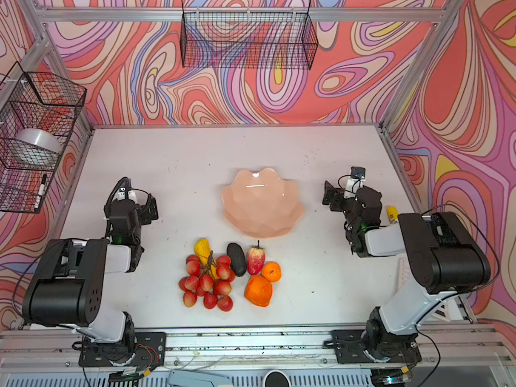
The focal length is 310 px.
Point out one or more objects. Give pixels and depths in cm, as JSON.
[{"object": "orange fake persimmon", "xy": [258, 288], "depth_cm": 78.3}, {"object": "small orange tangerine", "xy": [271, 271], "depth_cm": 83.2}, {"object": "red fake strawberry", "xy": [256, 256], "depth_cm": 85.0}, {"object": "yellow fake mango", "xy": [202, 247], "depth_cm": 87.1}, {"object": "dark fake avocado", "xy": [238, 262], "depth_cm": 84.5}, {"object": "red grape bunch", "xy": [200, 280], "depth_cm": 79.0}]
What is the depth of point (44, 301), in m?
0.446
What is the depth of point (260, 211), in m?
0.994
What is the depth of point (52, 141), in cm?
76.4
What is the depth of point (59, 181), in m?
1.073
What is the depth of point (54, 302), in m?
0.445
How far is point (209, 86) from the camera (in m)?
1.152
